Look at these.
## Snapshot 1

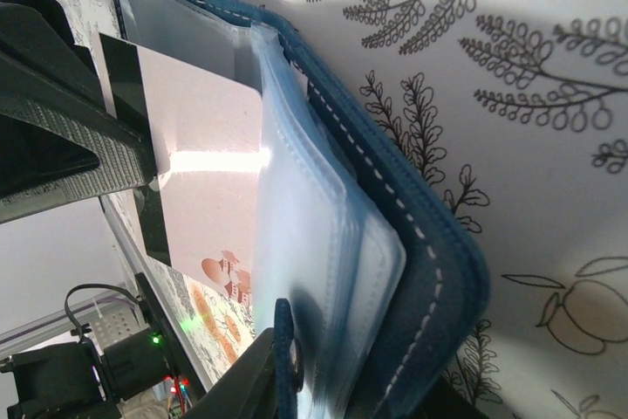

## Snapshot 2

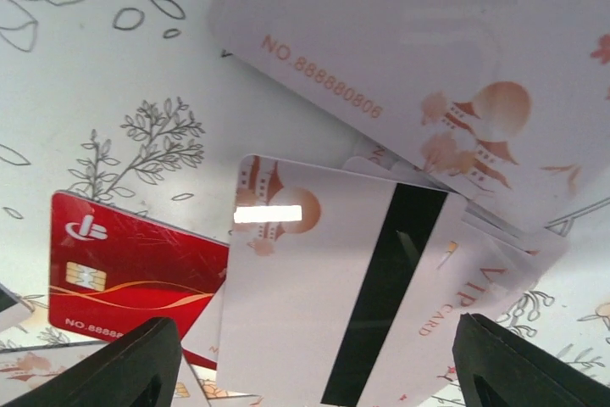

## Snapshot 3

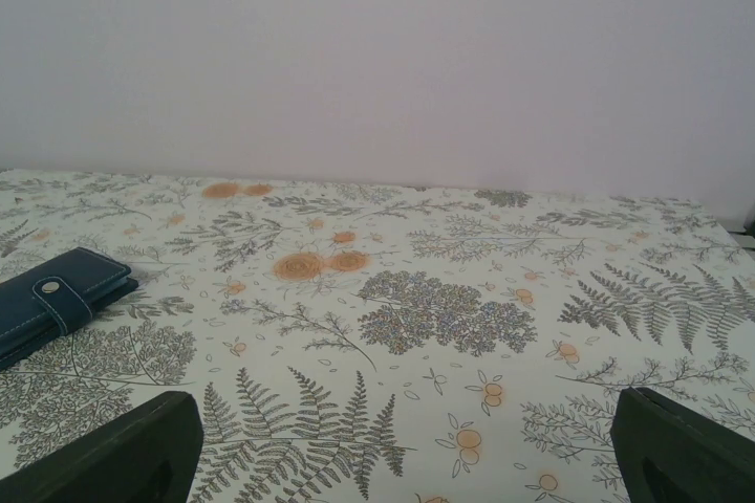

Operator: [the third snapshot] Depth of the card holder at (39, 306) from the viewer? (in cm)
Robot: It's 29.3 cm away.
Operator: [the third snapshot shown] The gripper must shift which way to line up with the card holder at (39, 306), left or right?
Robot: The card holder at (39, 306)? left.
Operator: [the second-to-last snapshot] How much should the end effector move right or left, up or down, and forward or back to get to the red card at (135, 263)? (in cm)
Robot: The red card at (135, 263) is 5.3 cm to the left, 1.3 cm up and 1.3 cm forward.
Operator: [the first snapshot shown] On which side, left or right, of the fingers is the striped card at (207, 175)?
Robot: left
